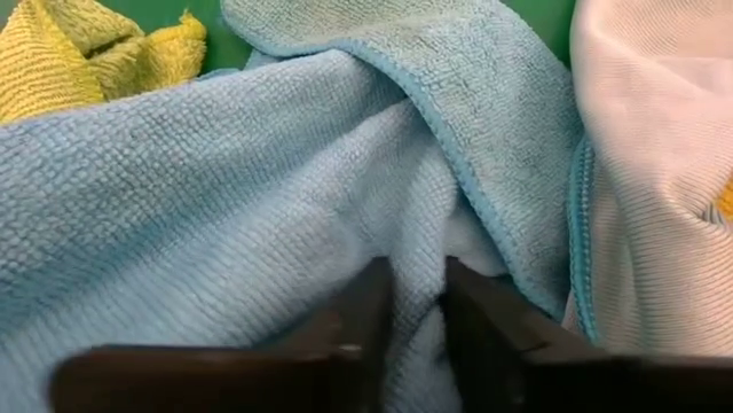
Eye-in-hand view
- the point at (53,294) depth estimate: 3.2 in
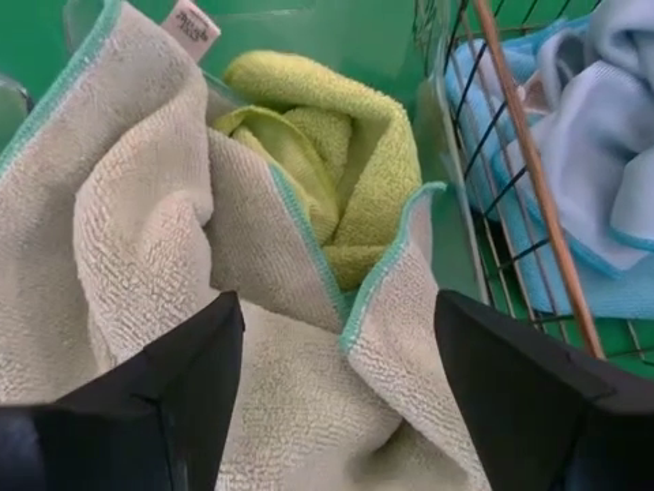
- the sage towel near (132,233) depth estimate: 5.8 in
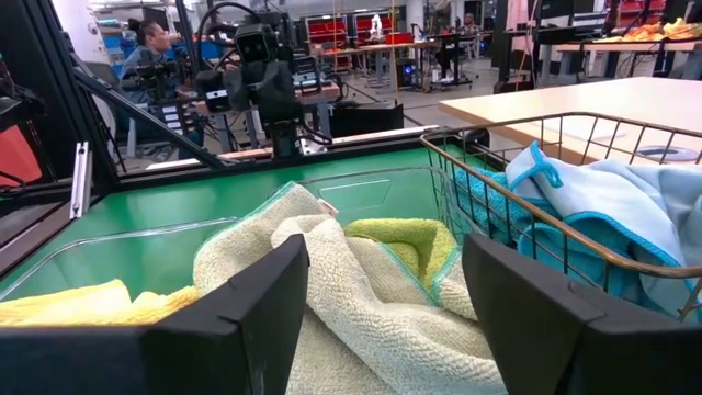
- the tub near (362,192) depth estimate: 14.9 in
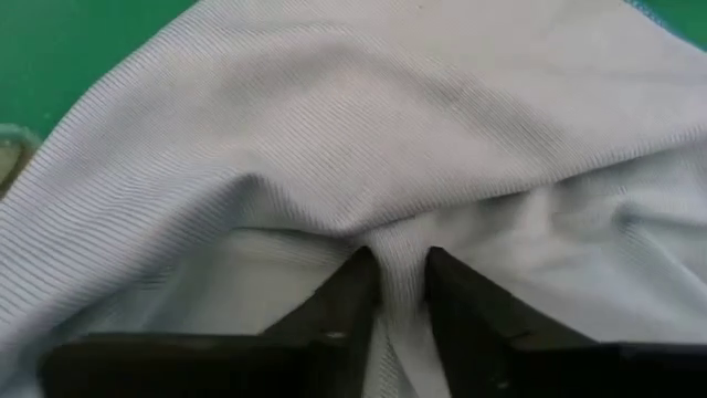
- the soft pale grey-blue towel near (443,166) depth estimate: 3.8 in
